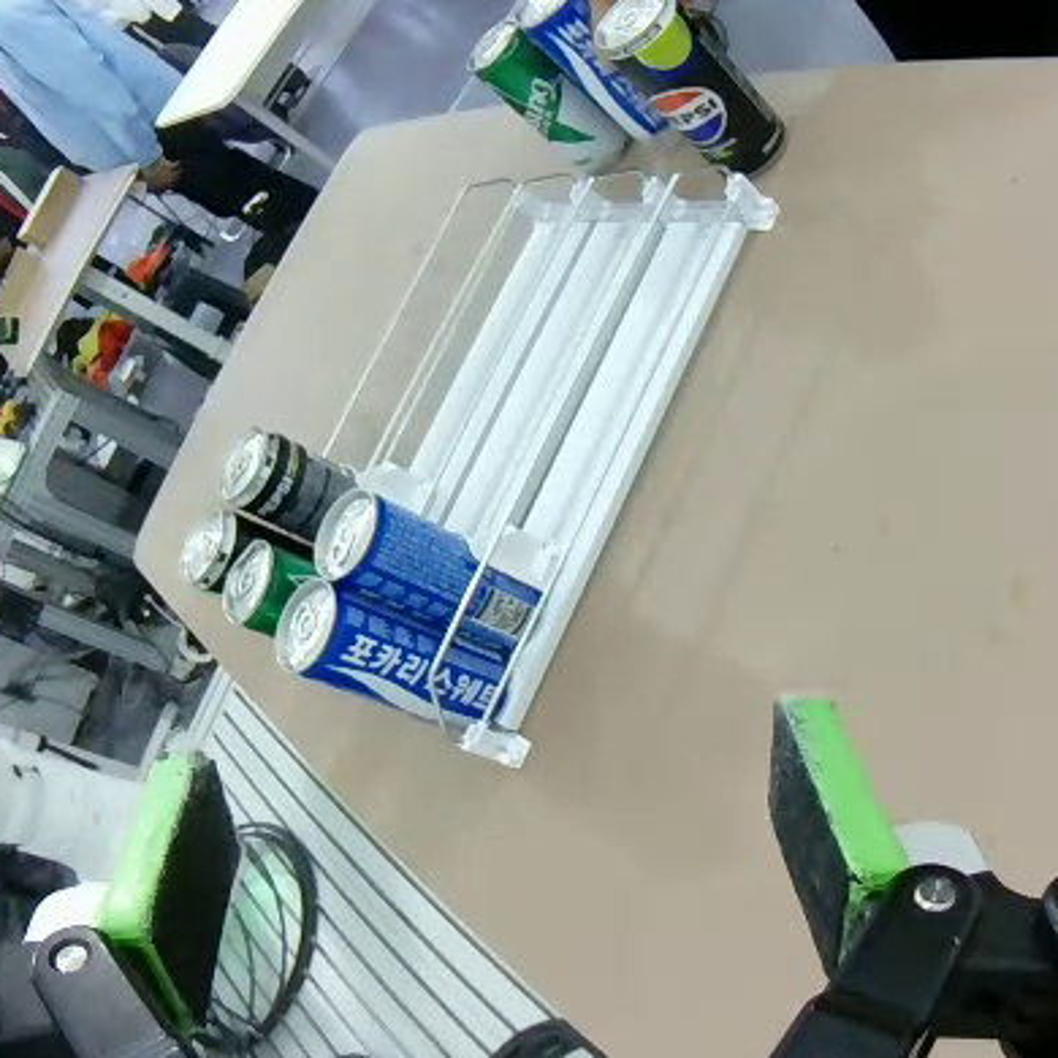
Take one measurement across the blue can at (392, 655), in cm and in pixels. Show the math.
Real span ≈ 4.8 cm
Edge pixels: (375, 698), (408, 617)
Span in the image = √((408 − 375)² + (698 − 617)²) = 87 px
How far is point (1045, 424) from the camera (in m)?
0.42
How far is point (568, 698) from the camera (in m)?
0.55
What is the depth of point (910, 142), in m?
0.55
